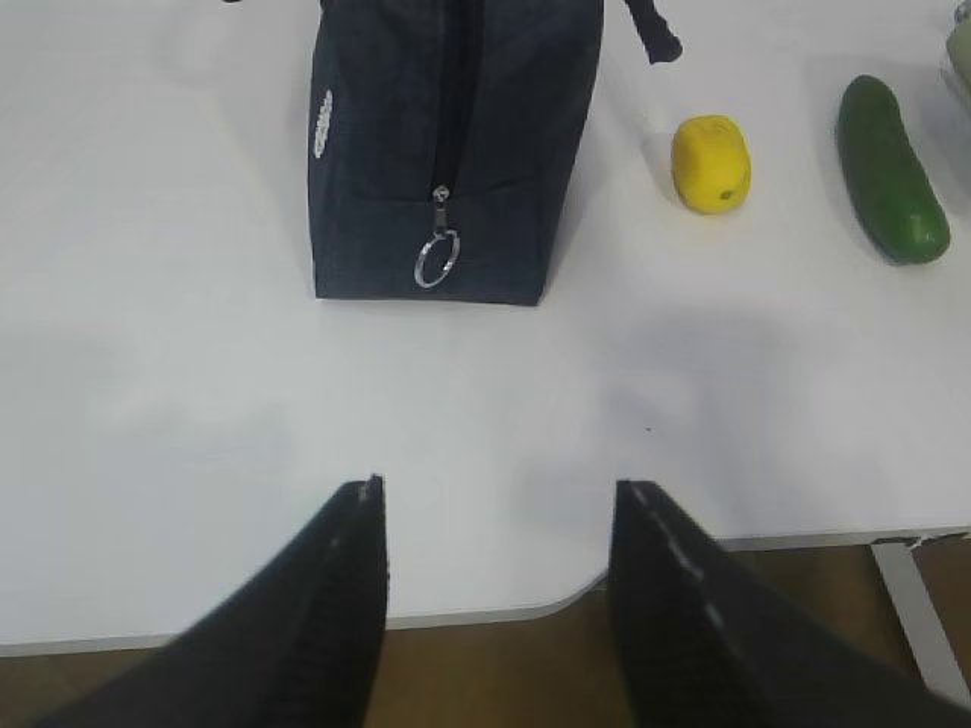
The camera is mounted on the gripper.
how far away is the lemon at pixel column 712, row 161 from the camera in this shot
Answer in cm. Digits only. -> 46.9
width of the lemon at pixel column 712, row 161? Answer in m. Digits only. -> 0.049
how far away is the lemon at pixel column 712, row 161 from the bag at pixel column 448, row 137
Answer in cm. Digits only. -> 21.8
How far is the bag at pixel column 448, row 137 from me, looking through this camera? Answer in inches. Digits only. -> 12.6
